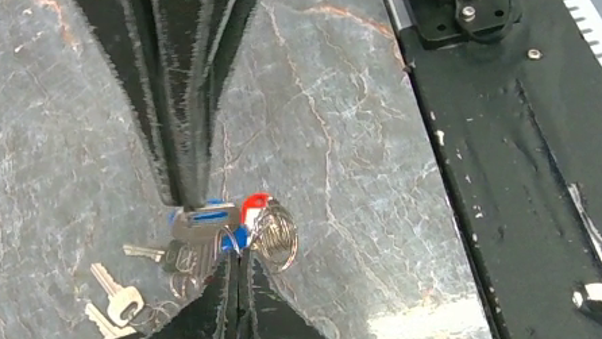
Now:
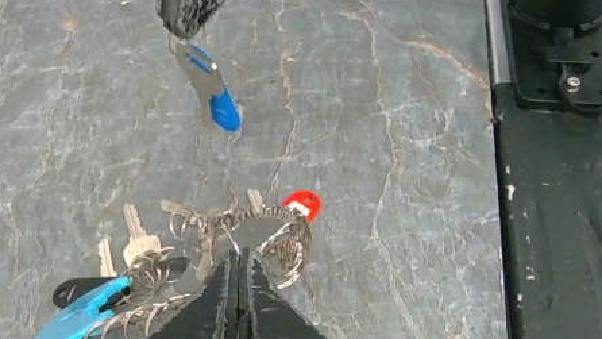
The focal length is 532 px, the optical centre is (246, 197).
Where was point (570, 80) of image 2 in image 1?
[464, 10]
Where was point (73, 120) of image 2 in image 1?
[12, 192]
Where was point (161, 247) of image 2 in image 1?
[141, 297]
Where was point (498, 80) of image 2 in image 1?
[400, 25]
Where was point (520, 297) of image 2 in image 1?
[475, 237]
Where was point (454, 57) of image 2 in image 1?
[353, 14]
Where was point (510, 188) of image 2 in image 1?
[440, 133]
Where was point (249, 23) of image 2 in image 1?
hidden
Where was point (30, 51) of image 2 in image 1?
out of view
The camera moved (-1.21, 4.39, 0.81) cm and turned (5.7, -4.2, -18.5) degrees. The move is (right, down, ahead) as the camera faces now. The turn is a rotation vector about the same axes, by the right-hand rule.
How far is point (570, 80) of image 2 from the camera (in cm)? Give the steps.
In image 1: (464, 10)
Lens distortion: small
With the camera's turn undone = (464, 10) rotated by (-5.7, 4.2, 18.5) degrees = (546, 146)
Disparity in y = 146 - 80 = 66 px
Pixels from centre = 146 - 197 = -51 px
Depth = (focal length * move down - pixels from centre * move ahead) / disparity = (532 * 4.39 - (-51) * 0.81) / 66 = (2335.48 - (-41.31)) / 66 = 2376.79 / 66 = 36.0 cm
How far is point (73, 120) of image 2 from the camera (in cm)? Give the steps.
In image 1: (12, 192)
Lens distortion: small
With the camera's turn undone = (12, 192) rotated by (-5.7, 4.2, 18.5) degrees = (62, 178)
Disparity in y = 178 - 120 = 58 px
Pixels from centre = 178 - 197 = -19 px
Depth = (focal length * move down - pixels from centre * move ahead) / disparity = (532 * 4.39 - (-19) * 0.81) / 58 = (2335.48 - (-15.39)) / 58 = 2350.87 / 58 = 40.5 cm
